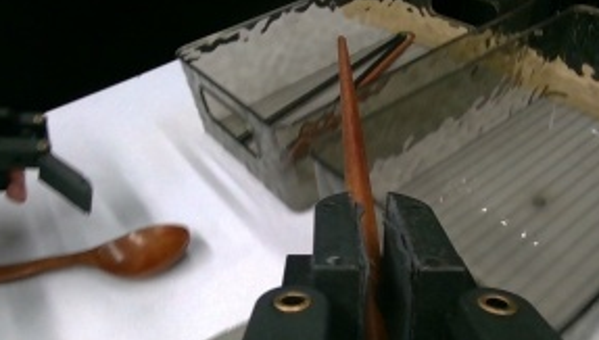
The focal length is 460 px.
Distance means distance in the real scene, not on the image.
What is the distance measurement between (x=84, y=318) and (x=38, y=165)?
100 millimetres

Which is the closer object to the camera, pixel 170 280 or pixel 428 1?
pixel 170 280

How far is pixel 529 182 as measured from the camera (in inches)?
12.28

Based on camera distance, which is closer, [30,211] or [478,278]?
[478,278]

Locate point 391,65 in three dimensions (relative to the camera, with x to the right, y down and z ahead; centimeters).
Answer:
(9.3, -10.4, 45.7)

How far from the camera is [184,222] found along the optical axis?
1.103 feet

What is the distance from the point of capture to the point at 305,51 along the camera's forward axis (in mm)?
448

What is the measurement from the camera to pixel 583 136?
33.9 centimetres

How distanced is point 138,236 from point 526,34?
309 mm

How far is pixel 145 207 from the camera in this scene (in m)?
0.354

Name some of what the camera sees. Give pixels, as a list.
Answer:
- wooden chopstick [355,122]

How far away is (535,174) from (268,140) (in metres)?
0.192

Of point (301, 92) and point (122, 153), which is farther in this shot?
point (301, 92)

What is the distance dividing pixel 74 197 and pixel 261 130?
12.7cm

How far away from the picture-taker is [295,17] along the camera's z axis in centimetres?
42.6

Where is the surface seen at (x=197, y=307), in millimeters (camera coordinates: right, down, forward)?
(-63, 85, 278)

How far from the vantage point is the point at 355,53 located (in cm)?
48.5

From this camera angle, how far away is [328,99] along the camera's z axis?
0.426 m
